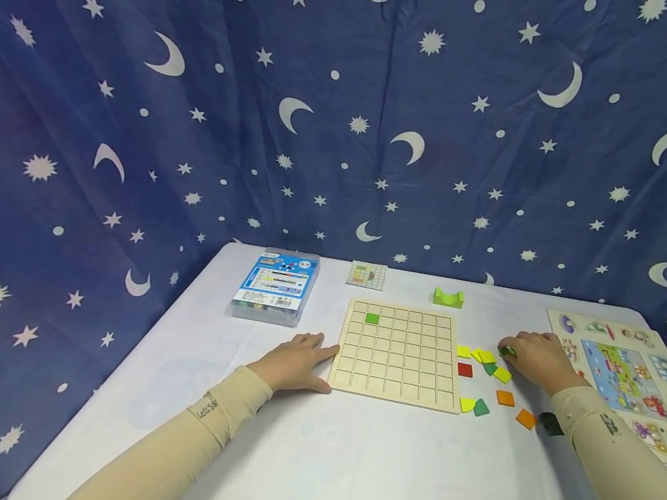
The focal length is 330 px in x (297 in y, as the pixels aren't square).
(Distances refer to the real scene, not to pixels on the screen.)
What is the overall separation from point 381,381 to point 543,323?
1.273ft

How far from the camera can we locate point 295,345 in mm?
550

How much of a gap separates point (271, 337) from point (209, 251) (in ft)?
1.06

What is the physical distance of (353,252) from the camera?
2.654ft

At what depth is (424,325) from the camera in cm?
67.3

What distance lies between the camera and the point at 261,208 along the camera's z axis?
758 millimetres

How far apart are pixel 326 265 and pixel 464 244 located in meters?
0.33

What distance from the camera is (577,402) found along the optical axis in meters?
0.42

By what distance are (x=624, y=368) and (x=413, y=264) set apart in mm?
462

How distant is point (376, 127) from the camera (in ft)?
1.87

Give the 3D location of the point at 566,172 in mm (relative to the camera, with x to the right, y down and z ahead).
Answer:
(425, -156, 583)

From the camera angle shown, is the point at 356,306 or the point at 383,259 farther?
the point at 383,259

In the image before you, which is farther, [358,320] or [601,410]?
[358,320]

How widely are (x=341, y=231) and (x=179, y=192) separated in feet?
1.15

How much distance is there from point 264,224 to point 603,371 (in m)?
0.77

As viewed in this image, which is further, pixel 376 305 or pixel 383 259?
pixel 383 259

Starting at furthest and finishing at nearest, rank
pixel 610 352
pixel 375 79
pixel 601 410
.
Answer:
pixel 610 352
pixel 375 79
pixel 601 410

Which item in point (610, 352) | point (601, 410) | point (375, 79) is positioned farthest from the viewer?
point (610, 352)

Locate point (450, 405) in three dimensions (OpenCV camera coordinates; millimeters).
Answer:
(194, 286, 539)

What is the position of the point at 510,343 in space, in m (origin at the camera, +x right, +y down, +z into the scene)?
(0.315, 0.185, 0.573)

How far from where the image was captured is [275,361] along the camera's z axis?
0.49 meters

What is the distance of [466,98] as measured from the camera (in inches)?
20.26

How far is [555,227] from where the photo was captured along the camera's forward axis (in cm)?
66.1
